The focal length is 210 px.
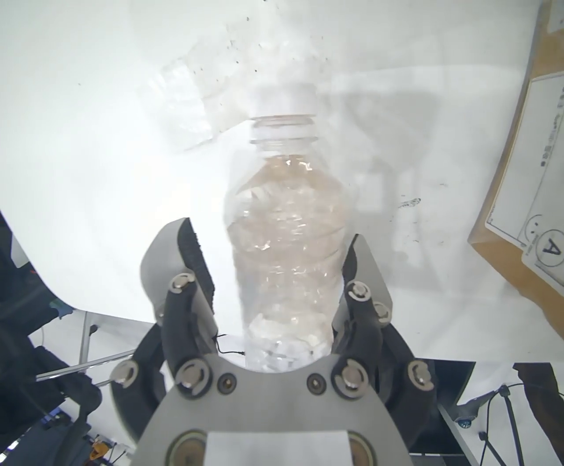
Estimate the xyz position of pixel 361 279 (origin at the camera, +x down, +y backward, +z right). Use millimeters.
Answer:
(21, -100, 42)

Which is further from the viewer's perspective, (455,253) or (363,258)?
(455,253)

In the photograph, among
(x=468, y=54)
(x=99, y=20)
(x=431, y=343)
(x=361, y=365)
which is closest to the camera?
(x=361, y=365)

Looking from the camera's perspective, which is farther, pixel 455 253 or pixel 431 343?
pixel 431 343

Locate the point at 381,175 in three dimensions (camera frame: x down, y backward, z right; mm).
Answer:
(-35, -123, 63)

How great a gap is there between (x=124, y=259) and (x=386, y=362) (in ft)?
0.778

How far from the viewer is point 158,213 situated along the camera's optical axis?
0.171 m

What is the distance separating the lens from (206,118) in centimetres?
12.9

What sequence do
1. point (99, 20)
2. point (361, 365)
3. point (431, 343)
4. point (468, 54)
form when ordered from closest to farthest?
point (361, 365), point (468, 54), point (99, 20), point (431, 343)

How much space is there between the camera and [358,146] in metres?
0.118

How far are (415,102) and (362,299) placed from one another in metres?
0.102

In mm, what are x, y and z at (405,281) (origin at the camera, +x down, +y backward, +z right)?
(34, -152, 96)

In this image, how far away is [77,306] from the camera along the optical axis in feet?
0.939

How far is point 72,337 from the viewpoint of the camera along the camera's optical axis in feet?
5.484

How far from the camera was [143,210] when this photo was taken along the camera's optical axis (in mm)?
174

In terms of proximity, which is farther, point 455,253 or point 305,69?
point 455,253

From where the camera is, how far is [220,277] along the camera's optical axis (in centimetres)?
18.7

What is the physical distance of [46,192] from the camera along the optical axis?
192mm

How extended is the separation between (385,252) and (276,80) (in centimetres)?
12.7

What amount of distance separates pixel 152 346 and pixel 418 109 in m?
0.162

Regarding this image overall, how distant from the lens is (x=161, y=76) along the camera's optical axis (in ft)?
0.402

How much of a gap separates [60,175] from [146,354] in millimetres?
205

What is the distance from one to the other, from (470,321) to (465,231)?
0.083 m
